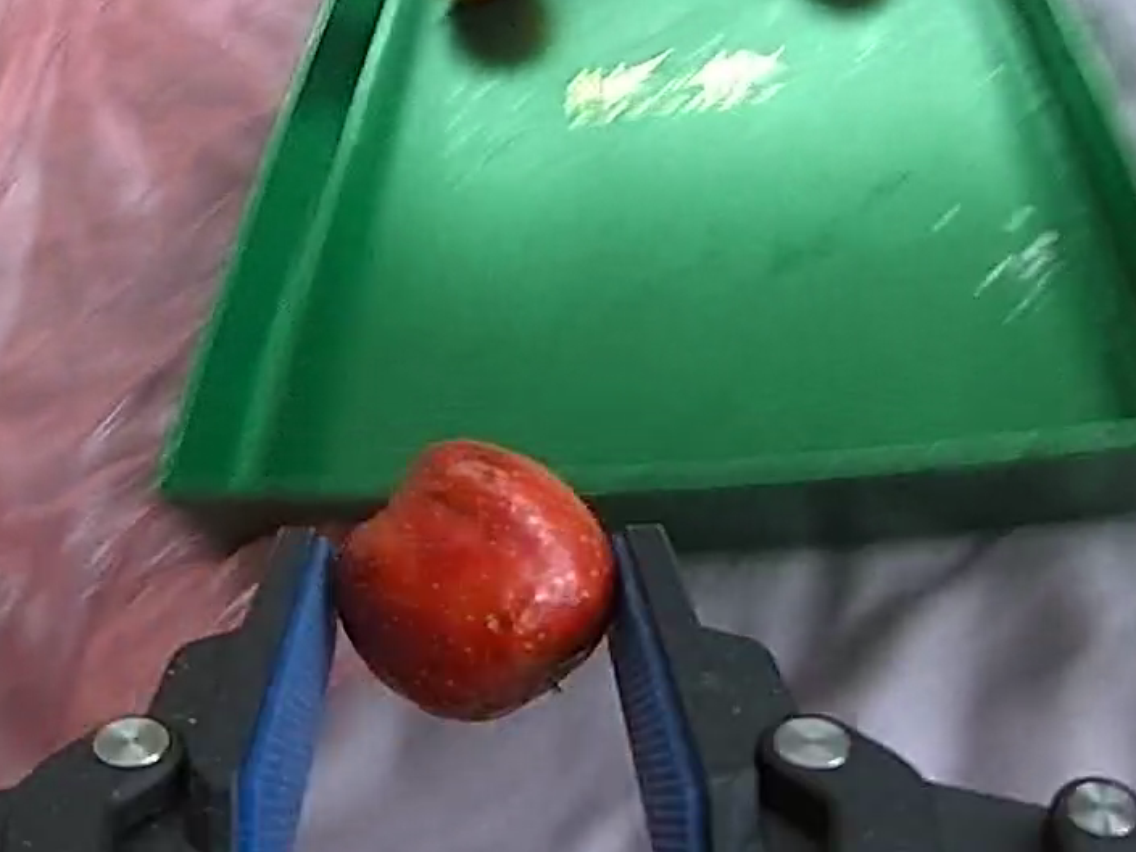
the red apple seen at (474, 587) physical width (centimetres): 2.9
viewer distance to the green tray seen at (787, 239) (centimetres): 23.4
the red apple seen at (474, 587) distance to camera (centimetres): 10.5
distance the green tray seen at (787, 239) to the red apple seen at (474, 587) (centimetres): 15.7
